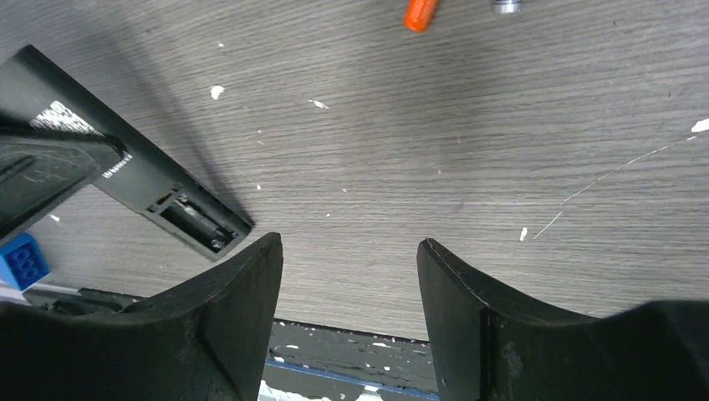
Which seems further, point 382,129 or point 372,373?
point 372,373

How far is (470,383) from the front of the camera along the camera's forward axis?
8.0cm

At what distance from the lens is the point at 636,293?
0.181 meters

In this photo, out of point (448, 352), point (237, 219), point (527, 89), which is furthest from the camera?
point (237, 219)

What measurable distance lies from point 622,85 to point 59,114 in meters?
0.250

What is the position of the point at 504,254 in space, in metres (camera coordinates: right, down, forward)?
(0.080, 0.029, 0.196)

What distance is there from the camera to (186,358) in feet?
0.210

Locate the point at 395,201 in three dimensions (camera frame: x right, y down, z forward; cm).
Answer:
(2.2, 0.0, 20.3)

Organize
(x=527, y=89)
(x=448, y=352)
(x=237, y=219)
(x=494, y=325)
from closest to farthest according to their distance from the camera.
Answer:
(x=494, y=325) → (x=448, y=352) → (x=527, y=89) → (x=237, y=219)

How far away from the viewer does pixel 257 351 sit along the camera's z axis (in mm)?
109

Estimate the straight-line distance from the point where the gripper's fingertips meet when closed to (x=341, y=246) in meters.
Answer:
0.088

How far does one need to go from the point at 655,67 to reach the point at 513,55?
0.160 feet

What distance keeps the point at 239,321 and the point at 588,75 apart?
0.152 m

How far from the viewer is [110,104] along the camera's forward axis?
24.2 centimetres

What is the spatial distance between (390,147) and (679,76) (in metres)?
0.116

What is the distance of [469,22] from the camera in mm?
144

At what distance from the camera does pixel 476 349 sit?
7.5cm

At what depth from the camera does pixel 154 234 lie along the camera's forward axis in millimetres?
309

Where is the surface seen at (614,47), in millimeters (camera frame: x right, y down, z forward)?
(95, -57, 132)

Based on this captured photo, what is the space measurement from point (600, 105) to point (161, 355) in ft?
0.549

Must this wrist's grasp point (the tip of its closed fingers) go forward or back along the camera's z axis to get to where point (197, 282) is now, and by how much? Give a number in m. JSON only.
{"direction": "back", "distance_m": 0.058}

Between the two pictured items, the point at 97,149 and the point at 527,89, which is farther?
the point at 97,149

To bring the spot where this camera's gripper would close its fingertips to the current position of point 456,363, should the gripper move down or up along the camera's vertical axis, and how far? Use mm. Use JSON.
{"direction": "down", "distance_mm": 24}

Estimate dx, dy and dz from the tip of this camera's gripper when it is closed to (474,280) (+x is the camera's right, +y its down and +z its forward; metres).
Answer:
(0.034, 0.004, -0.055)

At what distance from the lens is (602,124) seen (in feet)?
0.481

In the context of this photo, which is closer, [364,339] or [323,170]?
[323,170]

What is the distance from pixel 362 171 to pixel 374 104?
0.127 ft
